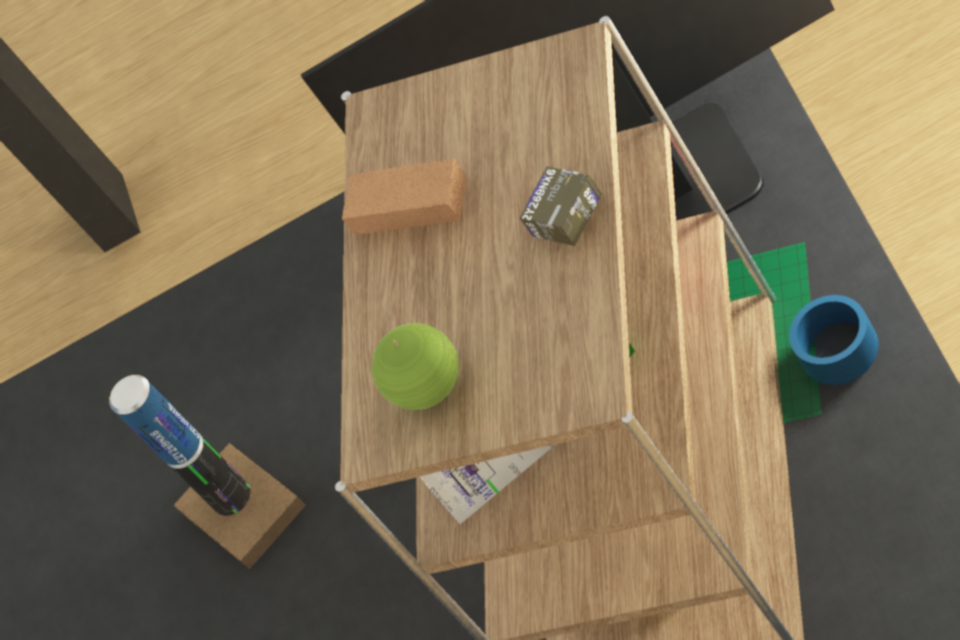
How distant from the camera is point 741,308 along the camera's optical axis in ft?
10.488

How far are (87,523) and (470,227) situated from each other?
96.3 cm

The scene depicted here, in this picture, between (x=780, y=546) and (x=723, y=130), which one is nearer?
(x=780, y=546)

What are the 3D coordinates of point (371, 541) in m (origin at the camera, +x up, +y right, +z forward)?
(-0.268, -0.132, 3.257)

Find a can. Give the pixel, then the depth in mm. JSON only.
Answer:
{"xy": [215, 480], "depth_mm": 3270}

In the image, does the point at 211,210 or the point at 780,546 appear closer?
the point at 780,546

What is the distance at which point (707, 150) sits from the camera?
3354mm

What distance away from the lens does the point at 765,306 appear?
3.184 m

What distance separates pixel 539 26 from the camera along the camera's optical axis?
10.112ft

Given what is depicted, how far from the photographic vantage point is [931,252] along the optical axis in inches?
154.09

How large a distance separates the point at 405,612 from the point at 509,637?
0.337m

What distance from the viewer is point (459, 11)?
302.5 cm

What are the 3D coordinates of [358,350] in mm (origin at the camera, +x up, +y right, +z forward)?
(-30, -121, 2683)

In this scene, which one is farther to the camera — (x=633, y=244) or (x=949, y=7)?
(x=949, y=7)

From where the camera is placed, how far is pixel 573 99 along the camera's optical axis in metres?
2.744

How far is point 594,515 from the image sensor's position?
2685 mm

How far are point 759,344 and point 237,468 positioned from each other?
0.685m

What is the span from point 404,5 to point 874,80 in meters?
0.905
